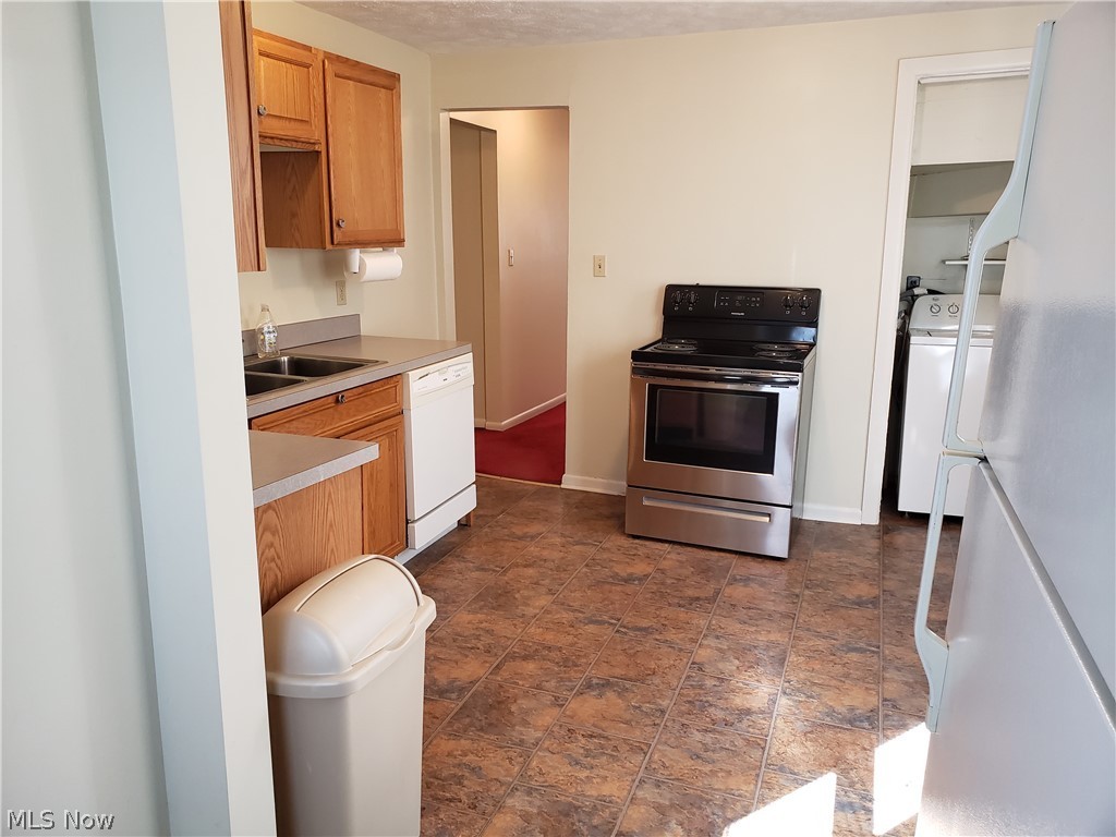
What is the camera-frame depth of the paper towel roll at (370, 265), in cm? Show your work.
Opposite edges: (345, 264), (403, 264)
Actual size across the view ≈ 25.9 cm
Size in pixels = 403 − 345 = 58 px
Focal length ≈ 840 px
Distance from the camera = focal length × actual size / size in pixels = 840 × 25.9 / 58 = 375.1 cm
